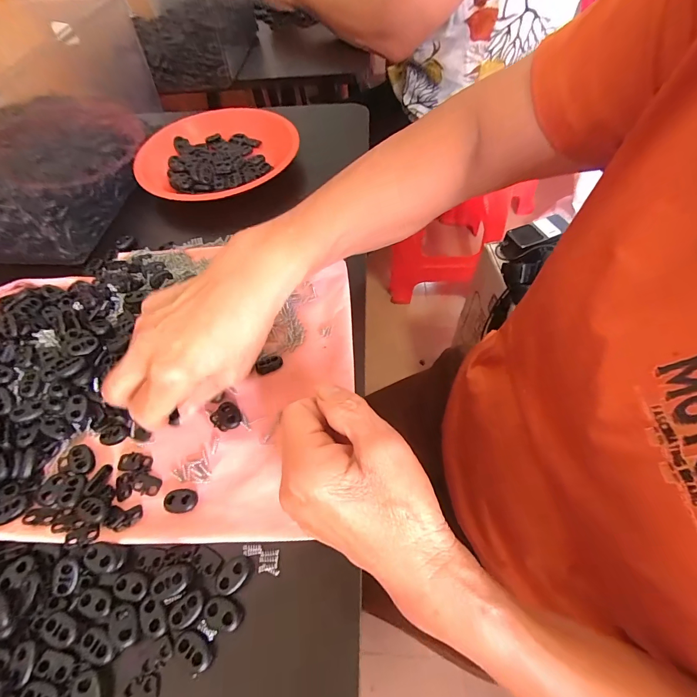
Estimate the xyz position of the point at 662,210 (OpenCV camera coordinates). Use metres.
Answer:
(0.166, -0.073, 0.184)

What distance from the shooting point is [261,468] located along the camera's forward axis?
240 millimetres

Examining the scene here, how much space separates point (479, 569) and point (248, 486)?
0.484 feet

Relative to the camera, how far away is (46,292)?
1.040 ft

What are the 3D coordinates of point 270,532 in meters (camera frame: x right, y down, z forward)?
(-0.049, 0.116, 0.219)

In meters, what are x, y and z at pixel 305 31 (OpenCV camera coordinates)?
(-0.089, -0.651, 0.714)

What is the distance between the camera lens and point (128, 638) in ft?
0.63

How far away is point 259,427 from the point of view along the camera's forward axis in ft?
0.84

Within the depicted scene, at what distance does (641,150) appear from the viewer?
202 millimetres

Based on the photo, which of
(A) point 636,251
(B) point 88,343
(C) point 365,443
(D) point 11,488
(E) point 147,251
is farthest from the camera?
(E) point 147,251

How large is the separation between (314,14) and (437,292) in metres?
0.84

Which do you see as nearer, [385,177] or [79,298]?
[385,177]

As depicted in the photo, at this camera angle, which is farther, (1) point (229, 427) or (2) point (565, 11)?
(2) point (565, 11)

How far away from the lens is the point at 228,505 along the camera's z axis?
0.23 metres

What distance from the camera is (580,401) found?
0.720 feet

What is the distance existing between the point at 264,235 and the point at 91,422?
192mm

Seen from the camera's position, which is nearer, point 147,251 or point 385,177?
point 385,177

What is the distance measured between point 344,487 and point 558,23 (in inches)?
32.87

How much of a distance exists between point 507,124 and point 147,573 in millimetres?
391

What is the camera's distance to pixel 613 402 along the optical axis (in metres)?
0.20

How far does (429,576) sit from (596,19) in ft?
1.05

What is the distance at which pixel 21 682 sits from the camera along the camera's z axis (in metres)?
0.18

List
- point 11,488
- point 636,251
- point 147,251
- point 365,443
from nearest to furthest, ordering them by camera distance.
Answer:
1. point 365,443
2. point 636,251
3. point 11,488
4. point 147,251
